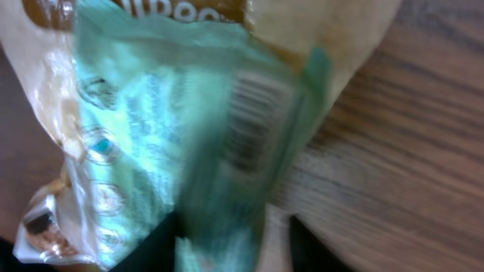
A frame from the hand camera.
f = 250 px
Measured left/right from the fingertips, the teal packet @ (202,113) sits 1.0 cm to the left.
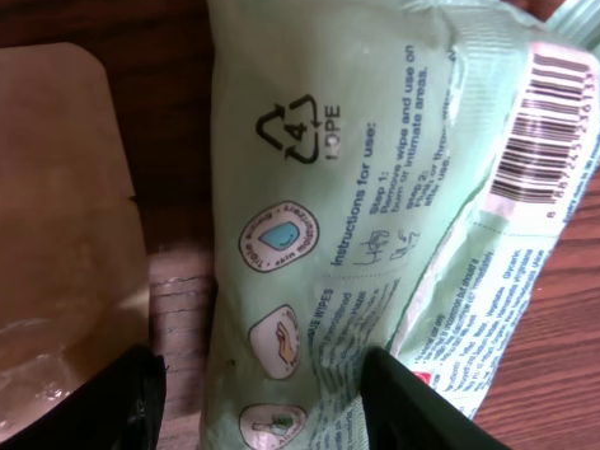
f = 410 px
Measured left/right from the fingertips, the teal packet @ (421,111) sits 2.7 cm to the right.
